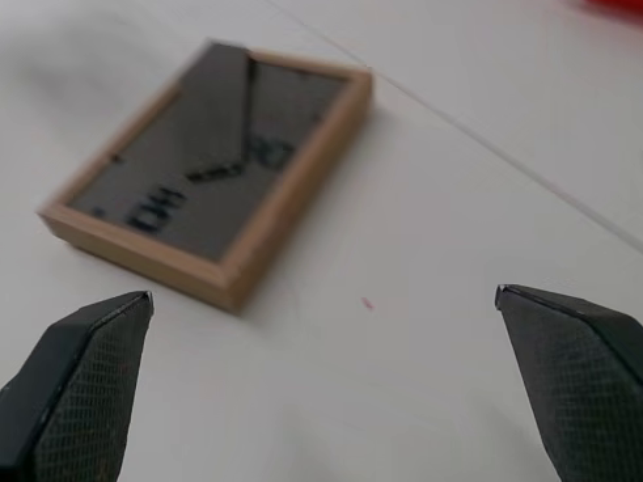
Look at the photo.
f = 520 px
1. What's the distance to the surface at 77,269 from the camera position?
Around 23.7cm.
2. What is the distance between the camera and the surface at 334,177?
Depth: 25.4cm.
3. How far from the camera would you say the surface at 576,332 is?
The camera is 8.0cm from the surface at 576,332.
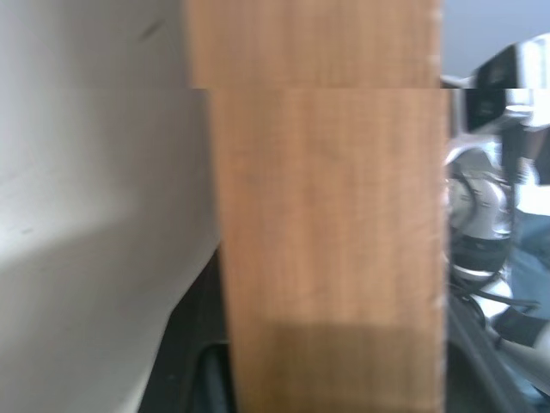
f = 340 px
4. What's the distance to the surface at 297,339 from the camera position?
Around 5.6cm.
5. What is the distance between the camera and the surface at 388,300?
Depth: 5.5cm.
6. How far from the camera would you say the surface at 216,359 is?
The camera is 6.2cm from the surface at 216,359.
